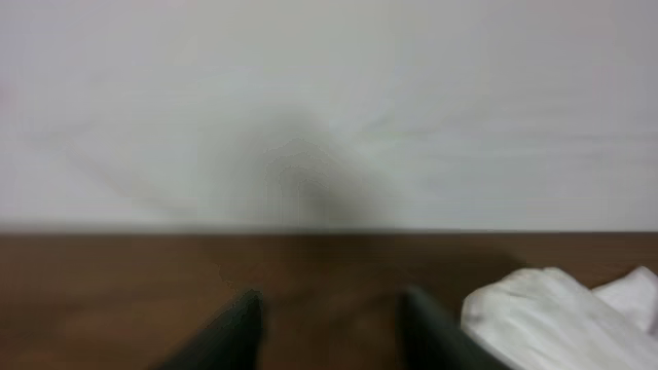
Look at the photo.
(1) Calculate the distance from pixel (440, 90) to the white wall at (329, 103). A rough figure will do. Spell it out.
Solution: Seventy-eight millimetres
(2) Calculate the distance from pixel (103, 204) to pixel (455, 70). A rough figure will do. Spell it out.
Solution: Three hundred forty-four millimetres
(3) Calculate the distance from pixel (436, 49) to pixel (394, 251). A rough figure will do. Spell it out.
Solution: Two hundred twelve millimetres
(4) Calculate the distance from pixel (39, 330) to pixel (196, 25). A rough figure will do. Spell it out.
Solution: Three hundred millimetres
